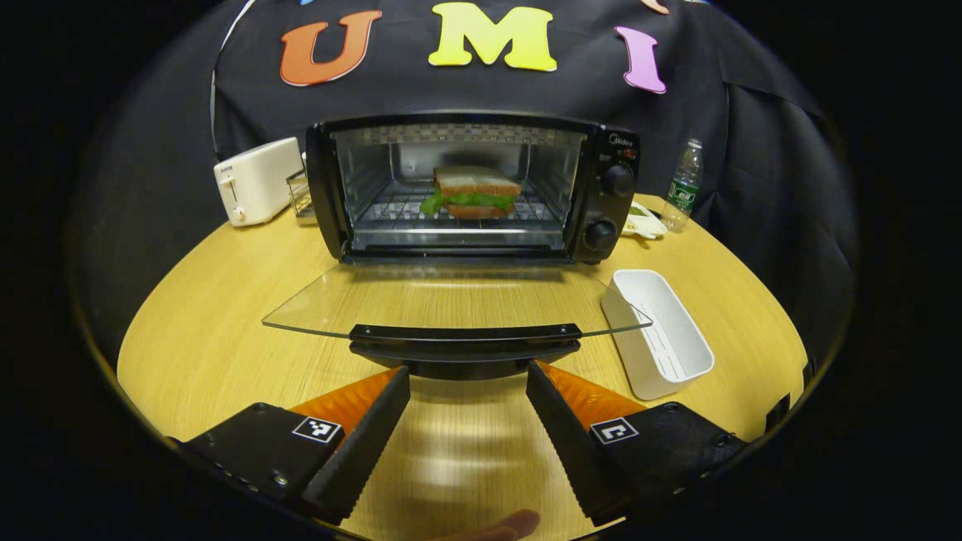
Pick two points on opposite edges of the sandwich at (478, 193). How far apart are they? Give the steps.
Real size ≈ 10.2 cm
Endpoints: (435, 189), (516, 197)
Size in pixels = sqrt((516 - 435)^2 + (197 - 189)^2) = 81 px
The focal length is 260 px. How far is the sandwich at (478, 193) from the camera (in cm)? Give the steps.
Distance = focal length * real size / size in pixels = 260 * 10.2 / 81 = 32.7 cm
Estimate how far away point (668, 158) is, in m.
0.599
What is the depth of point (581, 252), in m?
0.288
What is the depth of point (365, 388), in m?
0.107
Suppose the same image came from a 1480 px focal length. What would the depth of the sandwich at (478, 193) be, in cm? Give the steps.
Distance = focal length * real size / size in pixels = 1480 * 10.2 / 81 = 186.4 cm
